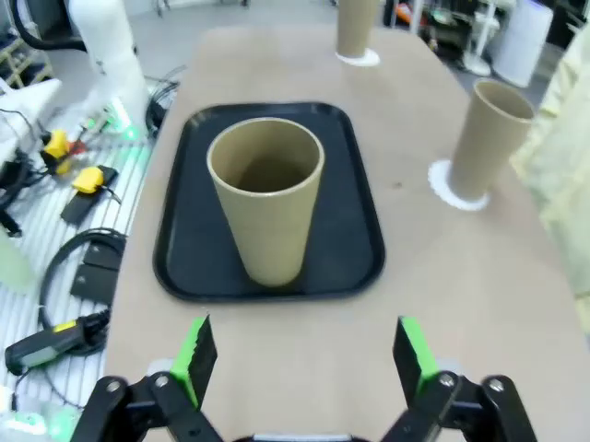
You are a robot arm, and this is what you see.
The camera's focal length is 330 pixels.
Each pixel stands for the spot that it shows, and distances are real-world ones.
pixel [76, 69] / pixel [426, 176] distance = 126.9 in
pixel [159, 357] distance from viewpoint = 12.0 in
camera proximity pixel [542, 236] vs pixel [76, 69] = pixel [542, 236]
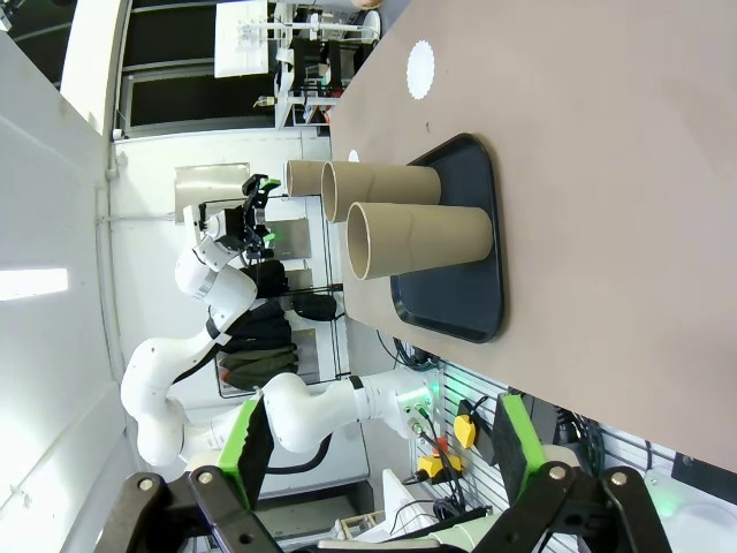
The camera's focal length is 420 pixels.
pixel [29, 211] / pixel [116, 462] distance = 88.3 in
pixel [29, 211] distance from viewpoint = 80.5 in
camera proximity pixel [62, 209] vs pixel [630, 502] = pixel [630, 502]
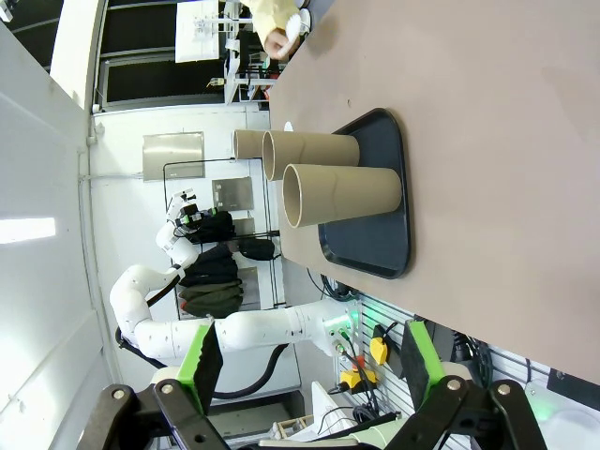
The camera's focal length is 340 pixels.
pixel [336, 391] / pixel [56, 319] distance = 104.6 in
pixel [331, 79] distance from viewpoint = 25.7 in
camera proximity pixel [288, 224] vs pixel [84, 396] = pixel [288, 224]
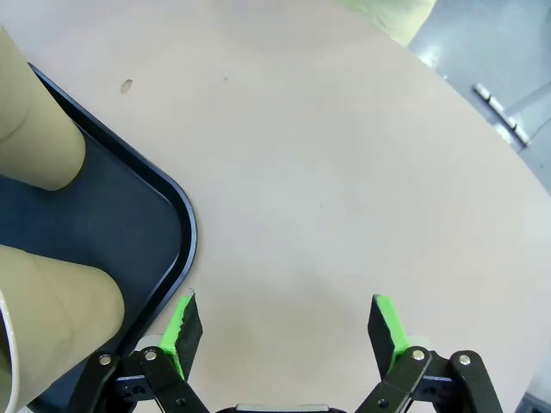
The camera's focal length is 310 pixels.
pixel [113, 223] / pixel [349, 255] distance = 7.9 in
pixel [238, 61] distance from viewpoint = 10.9 in
